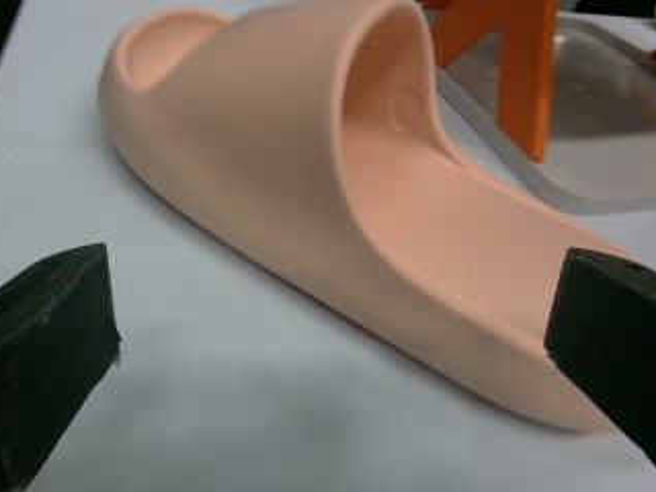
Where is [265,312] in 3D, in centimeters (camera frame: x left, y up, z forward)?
(2.3, -2.4, 15.9)

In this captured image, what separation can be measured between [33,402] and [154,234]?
0.118m

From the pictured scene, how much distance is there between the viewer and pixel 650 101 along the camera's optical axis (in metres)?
0.362

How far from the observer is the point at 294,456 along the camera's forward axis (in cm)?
12.7

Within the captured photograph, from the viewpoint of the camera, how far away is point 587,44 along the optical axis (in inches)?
17.18

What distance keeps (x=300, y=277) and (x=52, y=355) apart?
9.8 centimetres

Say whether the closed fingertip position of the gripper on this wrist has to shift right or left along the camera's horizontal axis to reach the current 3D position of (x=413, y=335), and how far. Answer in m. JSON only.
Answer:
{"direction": "right", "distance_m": 0.028}

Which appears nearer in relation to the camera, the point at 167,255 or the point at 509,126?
the point at 167,255

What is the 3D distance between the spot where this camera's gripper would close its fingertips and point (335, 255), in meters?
0.033

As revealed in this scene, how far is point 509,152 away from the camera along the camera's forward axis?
25.2 cm

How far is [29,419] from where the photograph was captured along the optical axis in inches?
2.37

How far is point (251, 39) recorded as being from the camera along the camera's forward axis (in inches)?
5.93

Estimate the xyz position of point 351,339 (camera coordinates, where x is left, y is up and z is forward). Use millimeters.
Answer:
(-8, -33, 159)

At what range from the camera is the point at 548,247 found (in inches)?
7.64

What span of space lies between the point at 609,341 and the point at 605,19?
565 millimetres

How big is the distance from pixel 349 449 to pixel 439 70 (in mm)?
261

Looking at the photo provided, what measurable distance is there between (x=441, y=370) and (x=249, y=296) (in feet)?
0.234

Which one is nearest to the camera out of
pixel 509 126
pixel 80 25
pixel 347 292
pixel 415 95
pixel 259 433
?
pixel 259 433

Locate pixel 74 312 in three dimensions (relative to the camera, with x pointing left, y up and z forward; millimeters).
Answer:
(43, -11, 71)

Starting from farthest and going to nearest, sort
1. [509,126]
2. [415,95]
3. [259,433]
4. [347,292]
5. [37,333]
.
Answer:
[509,126] → [415,95] → [347,292] → [259,433] → [37,333]

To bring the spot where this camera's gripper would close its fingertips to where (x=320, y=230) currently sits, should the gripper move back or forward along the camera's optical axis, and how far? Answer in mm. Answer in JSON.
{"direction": "forward", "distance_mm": 30}

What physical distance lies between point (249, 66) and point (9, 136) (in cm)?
12.7

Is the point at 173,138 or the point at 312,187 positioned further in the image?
the point at 173,138

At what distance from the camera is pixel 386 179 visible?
197mm

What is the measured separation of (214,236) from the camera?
0.586ft

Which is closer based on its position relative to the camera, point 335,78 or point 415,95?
point 335,78

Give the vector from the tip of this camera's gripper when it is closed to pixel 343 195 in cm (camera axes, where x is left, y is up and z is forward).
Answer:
(-0.5, 2.3, 2.2)
